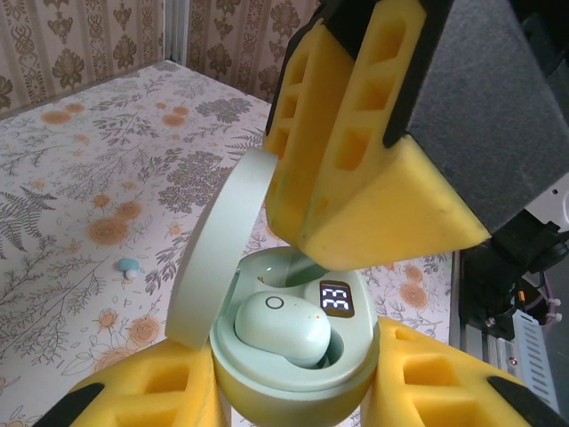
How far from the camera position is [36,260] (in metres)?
0.369

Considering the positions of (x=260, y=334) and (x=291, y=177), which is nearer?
(x=260, y=334)

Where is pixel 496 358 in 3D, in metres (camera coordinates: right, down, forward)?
(0.259, 0.180, 0.425)

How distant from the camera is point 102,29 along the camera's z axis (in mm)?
655

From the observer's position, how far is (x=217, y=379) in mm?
70

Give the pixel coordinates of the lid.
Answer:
(218, 250)

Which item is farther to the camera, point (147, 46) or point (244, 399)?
point (147, 46)

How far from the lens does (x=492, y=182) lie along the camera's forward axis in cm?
7.2

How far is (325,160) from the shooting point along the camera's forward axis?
0.274ft

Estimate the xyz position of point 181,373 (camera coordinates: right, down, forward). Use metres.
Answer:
(-0.022, 0.033, 0.071)

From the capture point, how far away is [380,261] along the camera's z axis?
0.086 metres

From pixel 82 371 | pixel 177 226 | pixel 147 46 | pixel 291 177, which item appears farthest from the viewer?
pixel 147 46

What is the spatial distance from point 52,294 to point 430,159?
1.307ft

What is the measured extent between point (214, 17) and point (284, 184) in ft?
2.701

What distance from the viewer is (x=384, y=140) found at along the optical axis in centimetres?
6.6

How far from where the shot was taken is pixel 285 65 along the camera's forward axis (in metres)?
0.118

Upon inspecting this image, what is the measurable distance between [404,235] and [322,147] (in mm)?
40

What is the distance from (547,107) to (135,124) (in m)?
0.623
